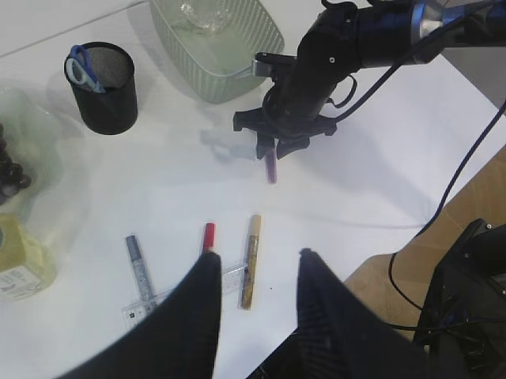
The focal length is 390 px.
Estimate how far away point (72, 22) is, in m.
0.641
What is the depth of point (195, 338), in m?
0.078
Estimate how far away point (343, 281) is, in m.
0.558
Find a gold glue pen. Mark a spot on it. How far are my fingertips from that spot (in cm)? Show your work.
Where the fingertips would meet: at (260, 279), depth ≈ 12.0 cm
Gold glue pen: at (255, 223), depth ≈ 55.8 cm
Forward = object depth − fingertip depth = 55.8 − 12.0 = 43.8 cm
Right of the fingertips ≈ 0.1 cm
Down from the fingertips ≈ 3.5 cm
Total distance = √(forward² + right² + down²) = √(43.8² + 0.1² + 3.5²) = 43.9 cm
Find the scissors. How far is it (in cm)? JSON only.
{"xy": [80, 73], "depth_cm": 49.3}
